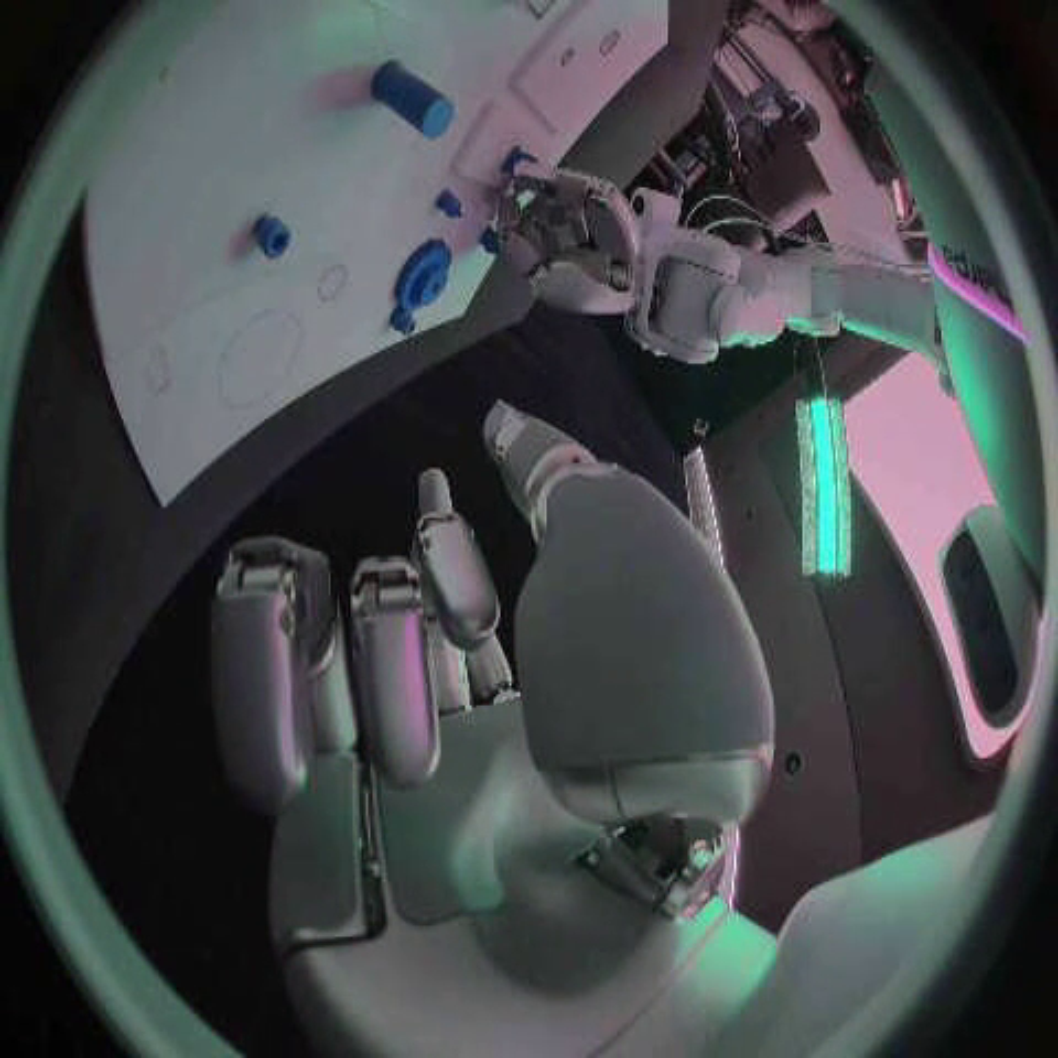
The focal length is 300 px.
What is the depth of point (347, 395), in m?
0.282
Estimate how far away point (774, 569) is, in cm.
135.1
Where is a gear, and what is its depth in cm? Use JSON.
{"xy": [422, 274], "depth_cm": 21.0}
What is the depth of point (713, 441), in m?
2.219
